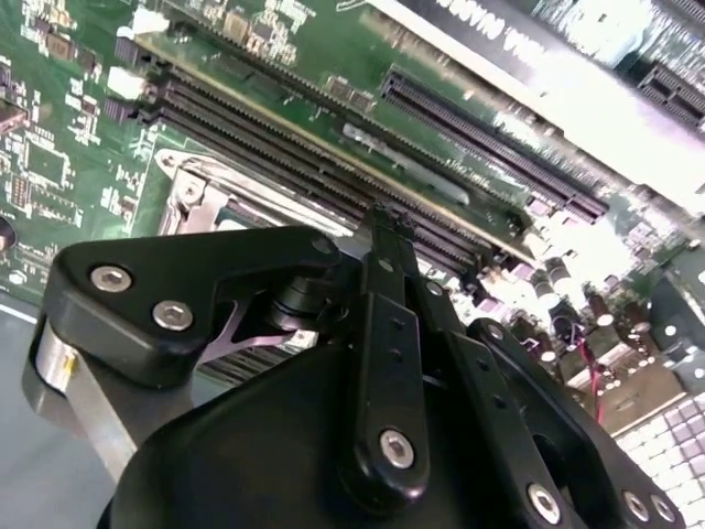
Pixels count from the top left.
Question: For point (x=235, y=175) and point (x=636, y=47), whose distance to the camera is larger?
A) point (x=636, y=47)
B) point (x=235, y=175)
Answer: B

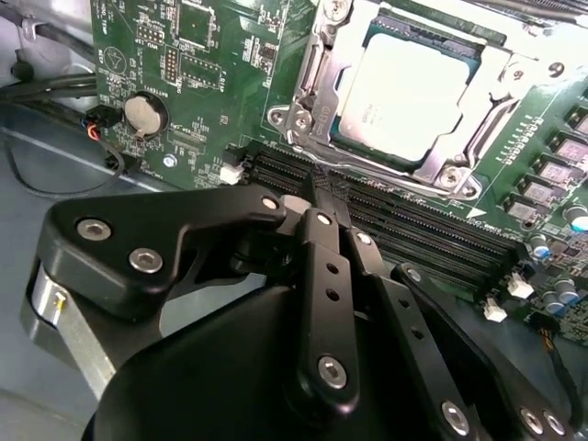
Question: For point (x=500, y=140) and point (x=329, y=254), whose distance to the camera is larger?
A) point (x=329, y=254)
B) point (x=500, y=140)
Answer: B

